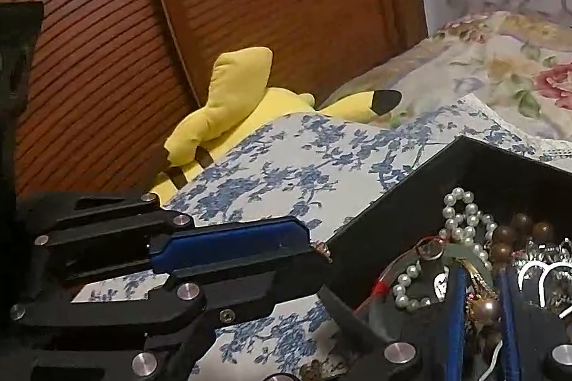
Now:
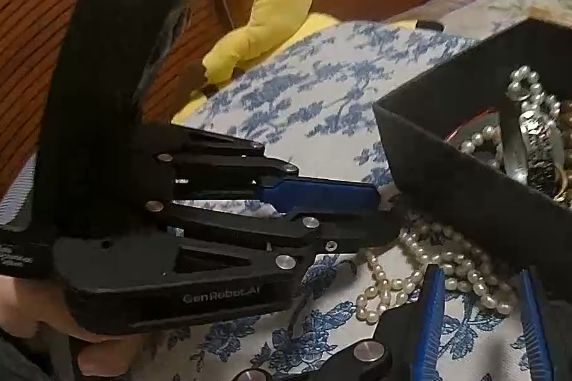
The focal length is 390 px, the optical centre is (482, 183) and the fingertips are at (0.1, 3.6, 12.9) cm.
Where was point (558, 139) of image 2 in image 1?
[488, 274]
